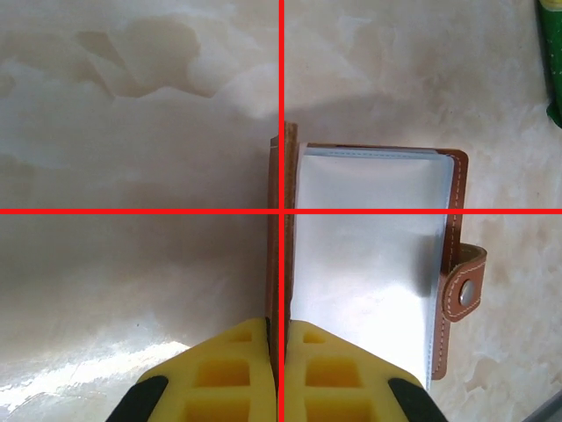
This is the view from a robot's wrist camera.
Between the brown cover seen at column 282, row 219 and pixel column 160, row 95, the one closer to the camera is the brown cover seen at column 282, row 219.
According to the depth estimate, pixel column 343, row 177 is thirteen centimetres from the camera.
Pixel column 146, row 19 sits twelve centimetres from the camera.
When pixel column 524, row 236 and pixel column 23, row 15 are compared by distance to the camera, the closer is pixel column 23, row 15.
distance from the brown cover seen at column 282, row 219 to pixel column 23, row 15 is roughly ten centimetres
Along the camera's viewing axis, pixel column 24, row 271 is eleven centimetres out.
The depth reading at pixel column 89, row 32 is eleven centimetres.
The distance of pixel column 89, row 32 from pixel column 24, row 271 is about eight centimetres.
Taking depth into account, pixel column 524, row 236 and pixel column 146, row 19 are thirty-one centimetres apart.
